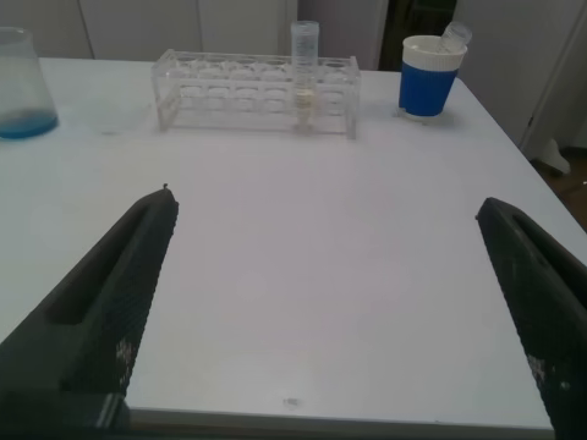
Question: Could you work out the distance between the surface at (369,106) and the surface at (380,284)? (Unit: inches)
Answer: Approximately 12.9 inches.

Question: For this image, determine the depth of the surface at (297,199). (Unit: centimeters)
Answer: The surface at (297,199) sits about 38.5 centimeters away.

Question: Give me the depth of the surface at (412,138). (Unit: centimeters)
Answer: Roughly 48.7 centimeters.

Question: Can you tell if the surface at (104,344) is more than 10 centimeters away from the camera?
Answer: No

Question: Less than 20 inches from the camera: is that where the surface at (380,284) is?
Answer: Yes

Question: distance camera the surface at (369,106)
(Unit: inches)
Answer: 21.9 inches from the camera.

